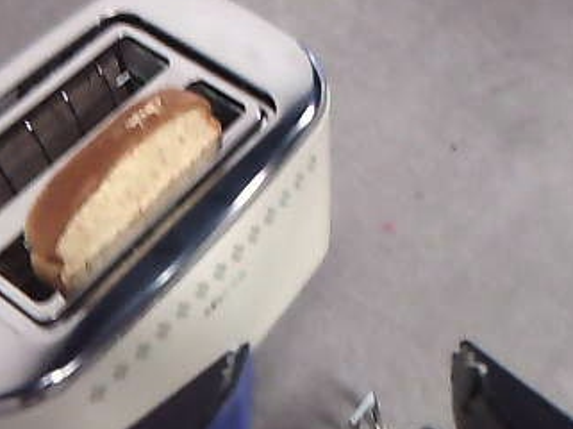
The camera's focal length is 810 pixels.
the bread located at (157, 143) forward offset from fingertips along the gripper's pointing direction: 9.1 inches
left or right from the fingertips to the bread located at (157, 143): left
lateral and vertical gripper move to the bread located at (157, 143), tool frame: 3.4 inches to the left / 1.1 inches down
